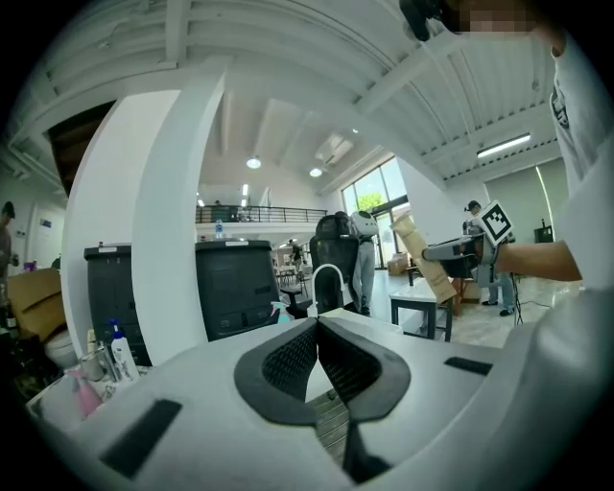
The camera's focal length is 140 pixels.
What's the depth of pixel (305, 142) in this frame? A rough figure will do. 4.6 m
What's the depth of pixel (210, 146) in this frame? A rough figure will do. 4.1 m
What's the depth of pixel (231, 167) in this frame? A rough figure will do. 5.0 m
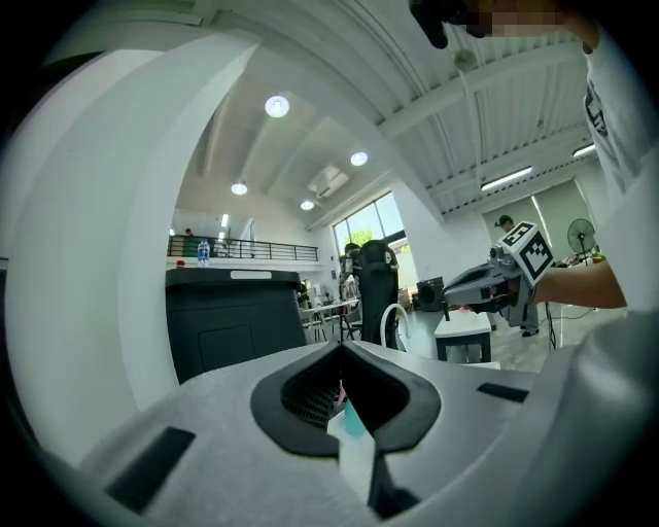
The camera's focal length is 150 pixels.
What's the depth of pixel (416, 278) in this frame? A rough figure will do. 4.7 m
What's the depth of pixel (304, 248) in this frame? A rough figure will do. 6.8 m
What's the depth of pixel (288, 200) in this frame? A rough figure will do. 6.1 m
